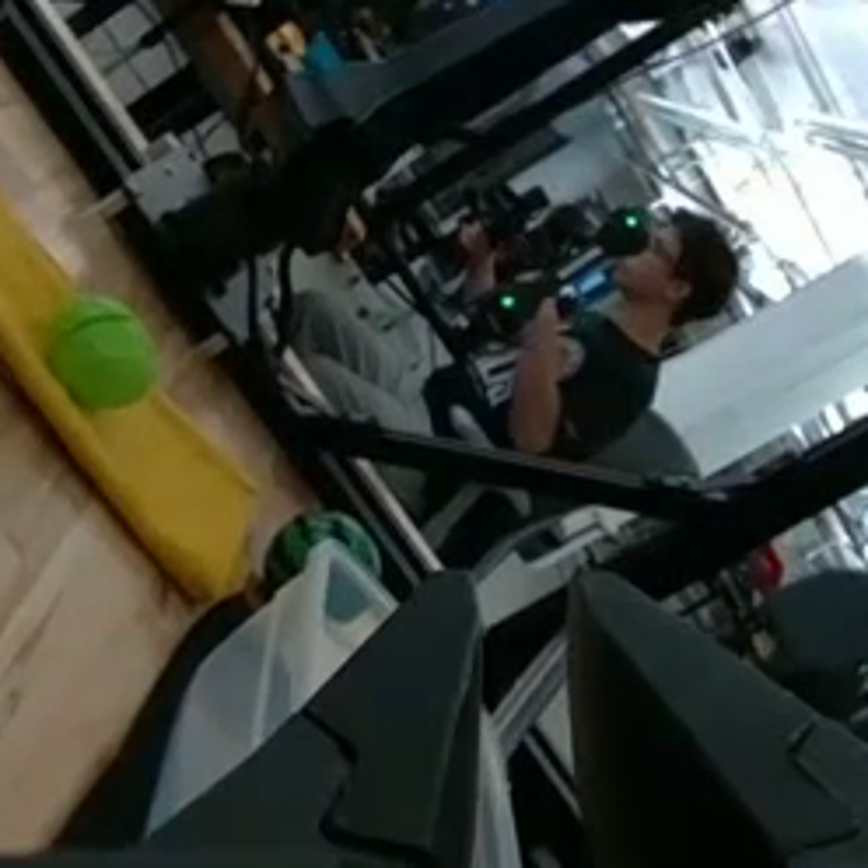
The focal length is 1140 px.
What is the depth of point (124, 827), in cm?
37.1
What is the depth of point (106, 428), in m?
0.515
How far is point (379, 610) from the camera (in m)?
0.476
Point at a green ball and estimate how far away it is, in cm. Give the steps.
Location: (99, 351)
Opposite edges: (62, 315), (143, 397)
Size in the image = √((143 - 62)² + (397 - 315)²) = 115 px
Real size ≈ 5.1 cm
Depth = focal length × real size / size in the image = 1140 × 5.1 / 115 = 50.6 cm
